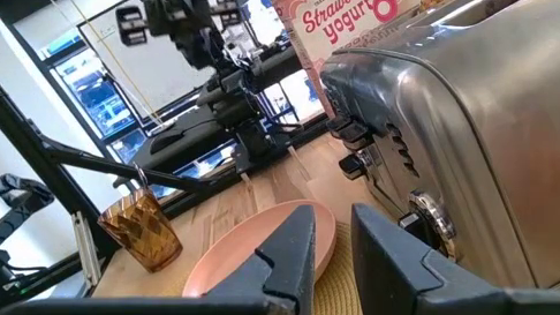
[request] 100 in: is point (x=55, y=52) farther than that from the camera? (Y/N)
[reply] Y
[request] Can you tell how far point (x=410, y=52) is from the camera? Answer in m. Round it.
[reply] It's about 0.22 m away.
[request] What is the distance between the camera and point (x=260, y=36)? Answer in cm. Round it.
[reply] Roughly 141 cm.
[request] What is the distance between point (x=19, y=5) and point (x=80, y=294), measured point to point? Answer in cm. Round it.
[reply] Best guess: 379 cm.
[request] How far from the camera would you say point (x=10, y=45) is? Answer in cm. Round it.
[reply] 340 cm, roughly.
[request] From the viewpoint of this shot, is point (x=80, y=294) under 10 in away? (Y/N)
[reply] N
